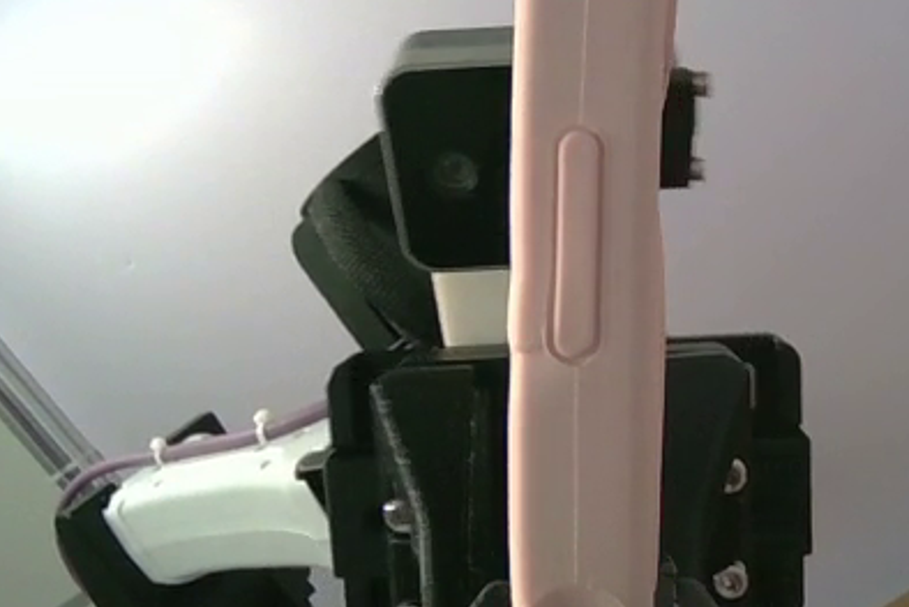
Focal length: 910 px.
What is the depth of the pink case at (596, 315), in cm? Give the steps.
Physical span ≈ 1.2 cm
Edge pixels: (509, 313), (664, 317)
Span in pixels = √((664 − 509)² + (317 − 313)²) = 155 px
Depth = focal length × physical span ÷ span in pixels = 910 × 1.2 ÷ 155 = 7.0 cm
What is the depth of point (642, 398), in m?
0.072
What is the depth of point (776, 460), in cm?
20.1
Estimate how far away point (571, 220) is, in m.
0.070
